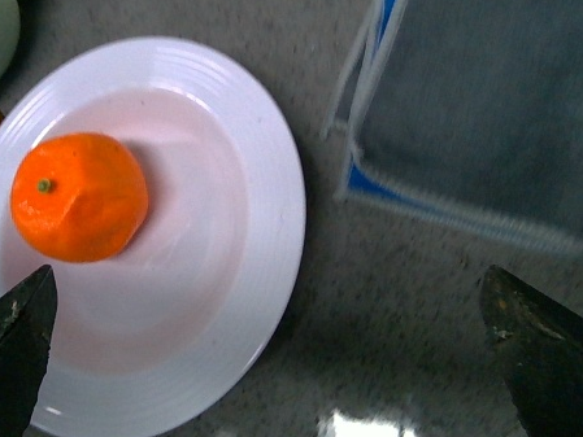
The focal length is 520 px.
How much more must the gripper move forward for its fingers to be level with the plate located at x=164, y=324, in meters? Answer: 0.115 meters.
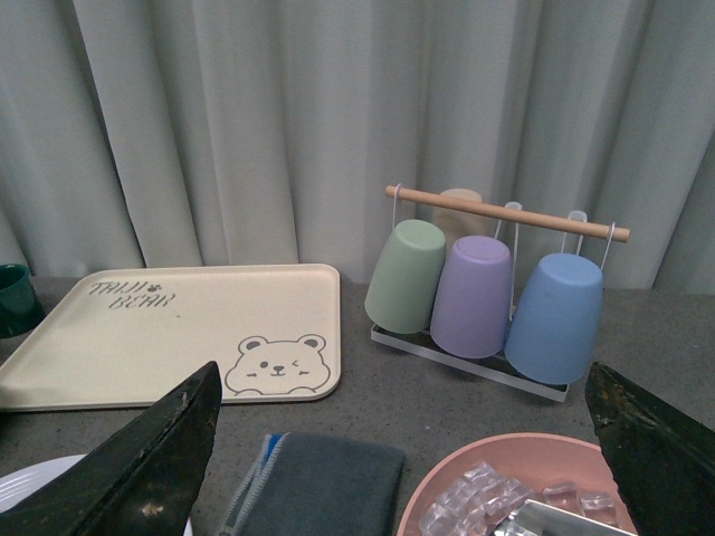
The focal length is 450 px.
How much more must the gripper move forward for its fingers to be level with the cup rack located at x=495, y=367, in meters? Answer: 0.290 meters.
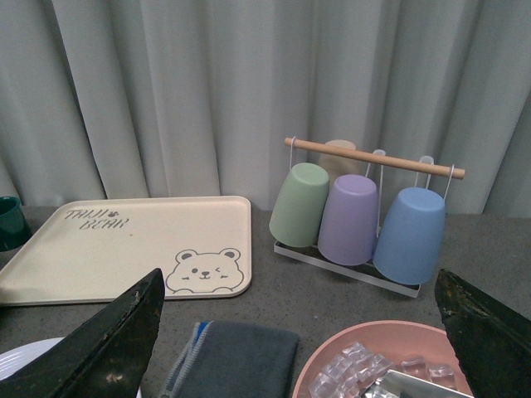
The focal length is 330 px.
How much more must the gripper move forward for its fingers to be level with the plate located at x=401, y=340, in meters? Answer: 0.128 meters.
